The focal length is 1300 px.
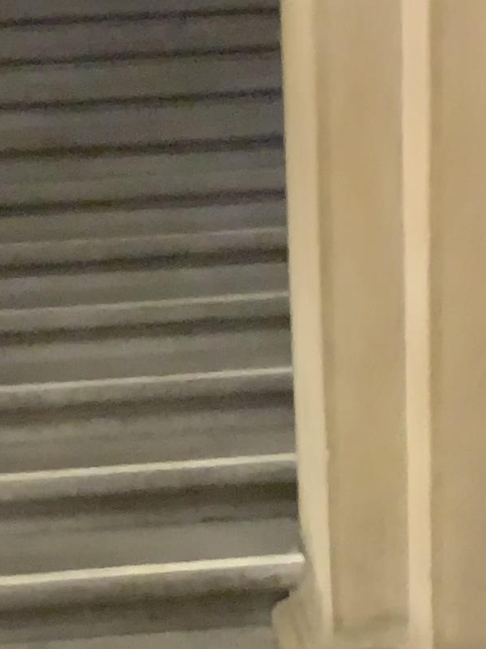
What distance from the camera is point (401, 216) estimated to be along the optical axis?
2.41 metres

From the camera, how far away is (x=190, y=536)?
3145mm

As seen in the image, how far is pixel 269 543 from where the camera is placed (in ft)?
10.2

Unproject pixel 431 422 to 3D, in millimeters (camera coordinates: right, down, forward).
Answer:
(355, 183, 2449)

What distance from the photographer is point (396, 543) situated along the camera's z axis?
257cm

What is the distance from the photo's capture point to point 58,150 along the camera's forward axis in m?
4.56

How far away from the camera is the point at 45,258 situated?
4066 mm

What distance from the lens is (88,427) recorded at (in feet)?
11.4

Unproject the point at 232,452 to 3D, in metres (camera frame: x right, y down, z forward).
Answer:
(-0.03, 0.34, 3.41)

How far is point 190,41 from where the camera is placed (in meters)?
5.06

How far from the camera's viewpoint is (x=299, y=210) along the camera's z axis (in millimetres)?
2759

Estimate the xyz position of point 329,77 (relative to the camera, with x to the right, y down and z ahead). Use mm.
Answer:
(163, -467, 2521)
